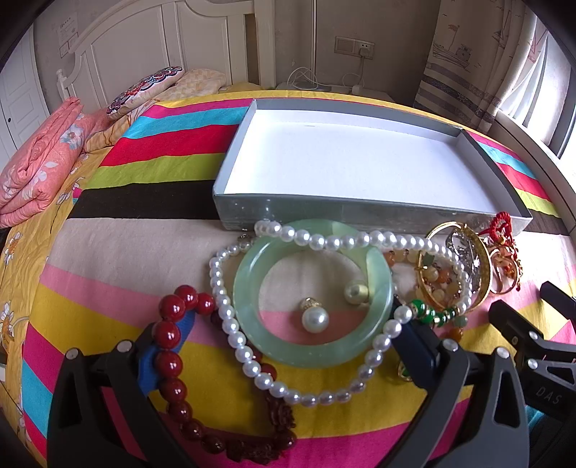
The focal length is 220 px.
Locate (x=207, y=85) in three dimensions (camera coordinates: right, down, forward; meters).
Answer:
(-0.320, -0.607, 0.695)

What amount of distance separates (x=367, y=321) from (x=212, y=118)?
0.298 metres

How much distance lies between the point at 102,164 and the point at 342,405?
363mm

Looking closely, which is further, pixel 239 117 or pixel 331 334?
pixel 239 117

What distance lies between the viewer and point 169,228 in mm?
149

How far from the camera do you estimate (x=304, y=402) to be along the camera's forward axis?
3.10 inches

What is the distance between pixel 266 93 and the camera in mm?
322

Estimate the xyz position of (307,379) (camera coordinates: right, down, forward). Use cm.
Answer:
(1.0, 7.0, 9.2)

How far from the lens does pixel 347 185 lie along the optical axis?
169 millimetres

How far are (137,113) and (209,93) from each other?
28.7 cm

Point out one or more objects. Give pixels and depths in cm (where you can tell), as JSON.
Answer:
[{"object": "jade bangle", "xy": [251, 324]}, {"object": "folded pink quilt", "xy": [39, 162]}, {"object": "empty grey box", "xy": [230, 169], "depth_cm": 14.5}, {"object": "red bead bracelet", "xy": [169, 334]}, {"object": "curtain", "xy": [468, 54]}]

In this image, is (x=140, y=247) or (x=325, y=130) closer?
(x=140, y=247)

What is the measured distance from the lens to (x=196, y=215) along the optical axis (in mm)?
155

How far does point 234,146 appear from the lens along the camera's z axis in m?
0.157

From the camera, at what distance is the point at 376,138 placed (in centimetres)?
22.1

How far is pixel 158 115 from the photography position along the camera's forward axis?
29.3cm

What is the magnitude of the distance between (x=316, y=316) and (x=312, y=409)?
0.158 feet

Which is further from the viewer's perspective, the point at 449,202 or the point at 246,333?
the point at 449,202
